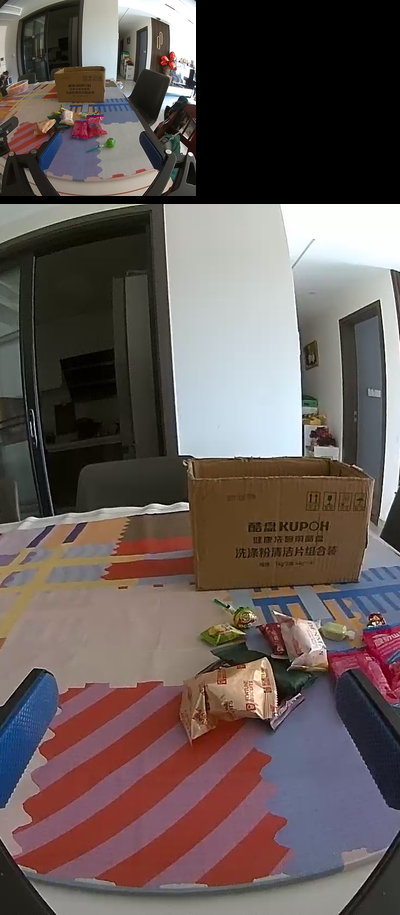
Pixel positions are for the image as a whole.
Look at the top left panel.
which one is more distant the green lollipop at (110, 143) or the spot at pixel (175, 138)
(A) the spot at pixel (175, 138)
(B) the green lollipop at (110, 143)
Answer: A
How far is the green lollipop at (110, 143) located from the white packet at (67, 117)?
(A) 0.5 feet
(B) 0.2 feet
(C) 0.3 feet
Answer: A
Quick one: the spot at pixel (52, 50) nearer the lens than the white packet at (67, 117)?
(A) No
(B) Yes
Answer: A
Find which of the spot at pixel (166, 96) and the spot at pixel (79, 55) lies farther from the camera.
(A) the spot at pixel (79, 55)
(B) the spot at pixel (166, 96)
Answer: B
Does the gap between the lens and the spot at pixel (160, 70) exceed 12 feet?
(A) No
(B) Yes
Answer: A
